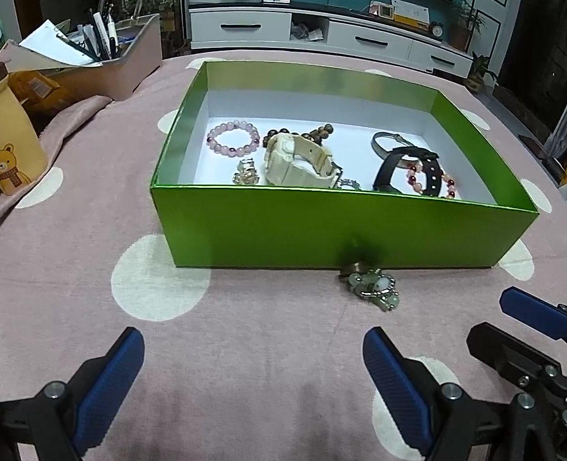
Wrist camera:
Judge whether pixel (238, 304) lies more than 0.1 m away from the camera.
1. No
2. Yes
2. Yes

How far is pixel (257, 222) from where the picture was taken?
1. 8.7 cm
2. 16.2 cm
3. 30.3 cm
2. 16.2 cm

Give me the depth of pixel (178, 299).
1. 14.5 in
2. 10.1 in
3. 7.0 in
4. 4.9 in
3. 7.0 in

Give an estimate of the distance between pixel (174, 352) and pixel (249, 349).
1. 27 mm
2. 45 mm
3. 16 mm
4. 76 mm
2. 45 mm

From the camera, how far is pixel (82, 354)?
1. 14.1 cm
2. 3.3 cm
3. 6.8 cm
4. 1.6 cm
1. 14.1 cm

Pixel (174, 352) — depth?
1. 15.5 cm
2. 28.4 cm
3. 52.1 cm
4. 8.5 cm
1. 15.5 cm

